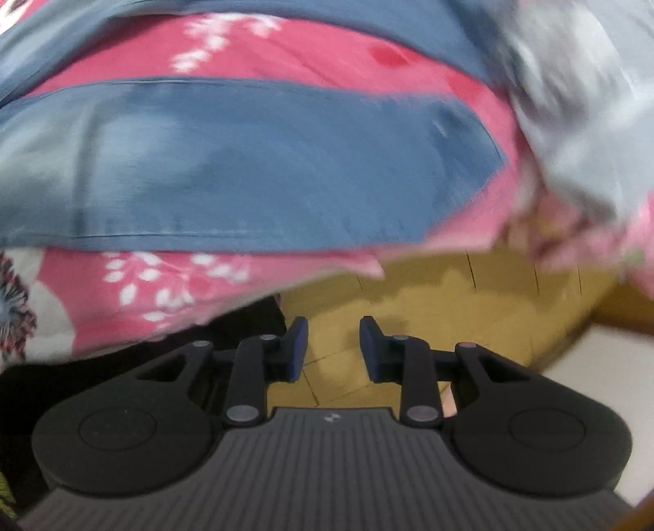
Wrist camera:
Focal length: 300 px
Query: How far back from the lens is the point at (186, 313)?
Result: 23.0 centimetres
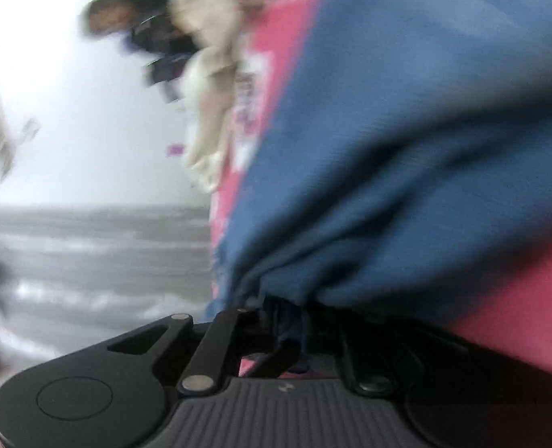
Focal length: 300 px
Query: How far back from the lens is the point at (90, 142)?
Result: 177.2 centimetres
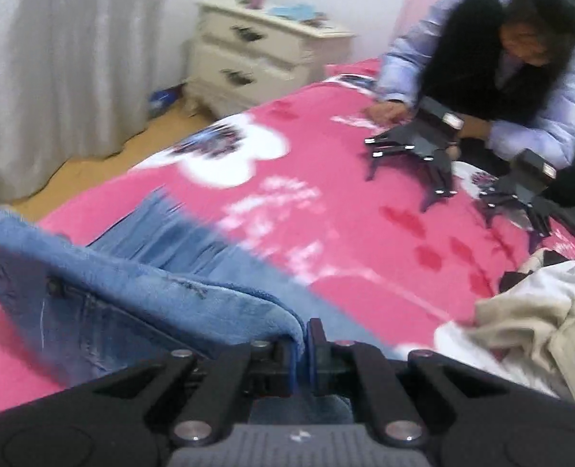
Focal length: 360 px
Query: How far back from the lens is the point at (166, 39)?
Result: 123.2 centimetres
